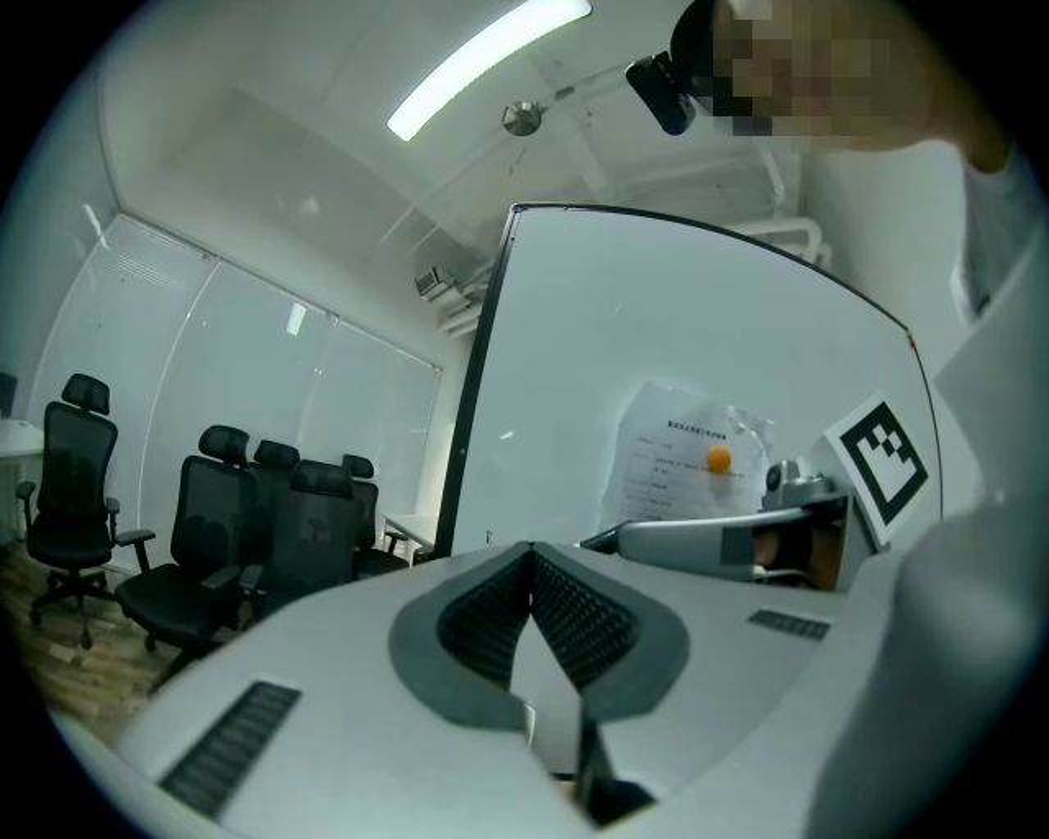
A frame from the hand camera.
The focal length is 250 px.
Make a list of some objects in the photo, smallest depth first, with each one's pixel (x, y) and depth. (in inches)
orange round magnet: [718, 459], 8.9 in
white paper sheet: [659, 471], 9.4 in
whiteboard: [592, 307], 11.8 in
black office chair: [369, 562], 55.9 in
white table: [418, 530], 68.2 in
whiteboard: [371, 399], 78.0 in

